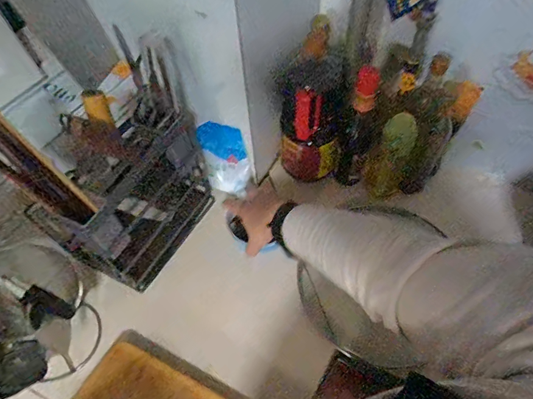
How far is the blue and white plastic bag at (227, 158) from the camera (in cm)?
70.2
